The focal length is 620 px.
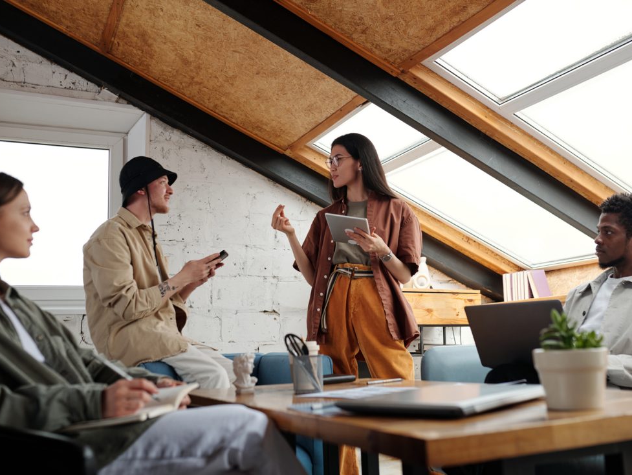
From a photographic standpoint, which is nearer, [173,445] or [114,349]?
[173,445]

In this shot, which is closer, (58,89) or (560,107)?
(560,107)

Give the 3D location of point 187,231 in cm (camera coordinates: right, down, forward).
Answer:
(-83, -4, 401)

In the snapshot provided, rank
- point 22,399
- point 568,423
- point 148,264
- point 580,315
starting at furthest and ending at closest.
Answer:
point 148,264, point 580,315, point 22,399, point 568,423

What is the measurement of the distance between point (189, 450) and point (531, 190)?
2.62m

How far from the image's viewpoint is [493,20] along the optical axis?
8.26 ft

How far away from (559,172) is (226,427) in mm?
2634

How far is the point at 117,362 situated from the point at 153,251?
104 centimetres

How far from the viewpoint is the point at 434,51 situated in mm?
2747

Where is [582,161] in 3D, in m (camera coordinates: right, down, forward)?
(1.36, -0.39, 3.16)

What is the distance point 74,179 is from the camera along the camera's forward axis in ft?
13.2

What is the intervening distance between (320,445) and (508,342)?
34.2 inches

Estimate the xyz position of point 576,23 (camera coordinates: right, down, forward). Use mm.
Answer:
(1053, -865, 2513)

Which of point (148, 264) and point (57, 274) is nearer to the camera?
point (148, 264)

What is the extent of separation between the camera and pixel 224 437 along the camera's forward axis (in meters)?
1.07

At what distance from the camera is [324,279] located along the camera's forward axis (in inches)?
102

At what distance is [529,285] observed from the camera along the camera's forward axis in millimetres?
4076

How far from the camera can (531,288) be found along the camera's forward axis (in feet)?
13.3

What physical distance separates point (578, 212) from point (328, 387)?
2214 millimetres

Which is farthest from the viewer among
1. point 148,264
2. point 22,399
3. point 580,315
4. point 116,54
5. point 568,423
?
point 116,54

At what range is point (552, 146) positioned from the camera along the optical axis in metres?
3.15

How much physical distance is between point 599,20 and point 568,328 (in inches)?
76.6

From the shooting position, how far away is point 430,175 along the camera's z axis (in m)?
3.91
